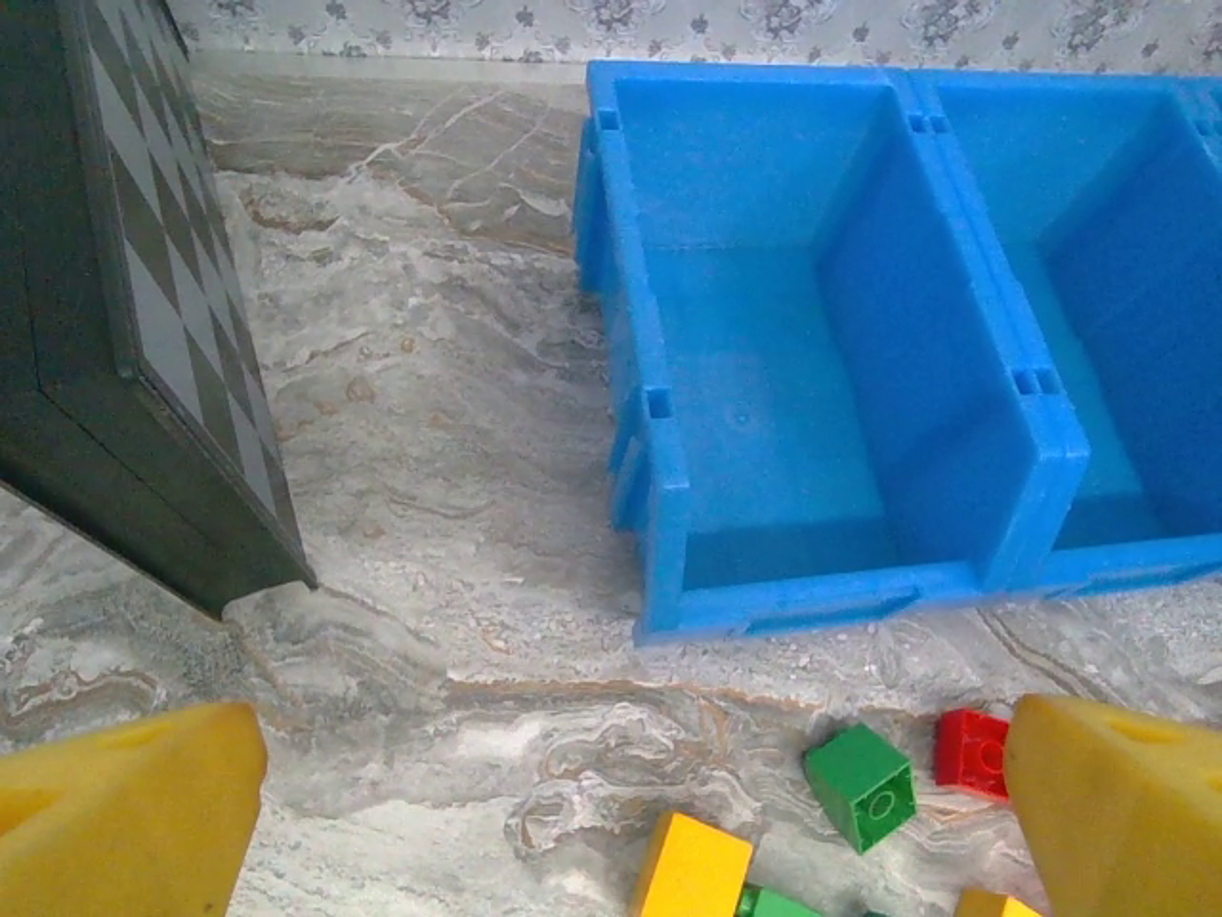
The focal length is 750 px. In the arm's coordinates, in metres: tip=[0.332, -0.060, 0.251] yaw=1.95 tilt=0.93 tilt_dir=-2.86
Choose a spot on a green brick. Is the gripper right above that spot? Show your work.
Green brick: pixel (860, 786)
Where the gripper would land: (551, 813)
Error right in the picture ≈ 0.119 m
Error up in the picture ≈ 0.010 m
Picture right, in the arm's axes = (cos(yaw), sin(yaw)) = (cos(1.95), sin(1.95)) = (-0.370, 0.929)
Picture up, in the arm's axes = (-sin(yaw), cos(yaw)) = (-0.929, -0.370)
Move = error right × picture right + error up × picture up = 0.119 × (-0.370, 0.929) + 0.010 × (-0.929, -0.370) = (-0.053, 0.107) m
New position = tip + move = (0.332, -0.060) + (-0.053, 0.107) = (0.279, 0.047) m
Distance to move = √((-0.053)² + 0.107²) = 0.119 m
Lined up (within 0.02 m)? 0.119 ≥ 0.02, so no
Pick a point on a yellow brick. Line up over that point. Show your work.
Yellow brick: pixel (690, 868)
Where the gripper would land: (551, 813)
Error right in the picture ≈ 0.050 m
Error up in the picture ≈ -0.019 m
Picture right, in the arm's axes = (cos(yaw), sin(yaw)) = (cos(1.95), sin(1.95)) = (-0.370, 0.929)
Picture up, in the arm's axes = (-sin(yaw), cos(yaw)) = (-0.929, -0.370)
Move = error right × picture right + error up × picture up = 0.050 × (-0.370, 0.929) + (-0.019) × (-0.929, -0.370) = (-0.001, 0.053) m
New position = tip + move = (0.332, -0.060) + (-0.001, 0.053) = (0.331, -0.007) m
Distance to move = √((-0.001)² + 0.053²) = 0.053 m
Lined up to begin with (within 0.02 m)? 0.053 ≥ 0.02, so no
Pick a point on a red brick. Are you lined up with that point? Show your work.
Red brick: pixel (974, 751)
Where the gripper would land: (551, 813)
Error right in the picture ≈ 0.175 m
Error up in the picture ≈ 0.024 m
Picture right, in the arm's axes = (cos(yaw), sin(yaw)) = (cos(1.95), sin(1.95)) = (-0.370, 0.929)
Picture up, in the arm's axes = (-sin(yaw), cos(yaw)) = (-0.929, -0.370)
Move = error right × picture right + error up × picture up = 0.175 × (-0.370, 0.929) + 0.024 × (-0.929, -0.370) = (-0.087, 0.154) m
New position = tip + move = (0.332, -0.060) + (-0.087, 0.154) = (0.245, 0.094) m
Distance to move = √((-0.087)² + 0.154²) = 0.177 m
Lined up (within 0.02 m)? 0.177 ≥ 0.02, so no
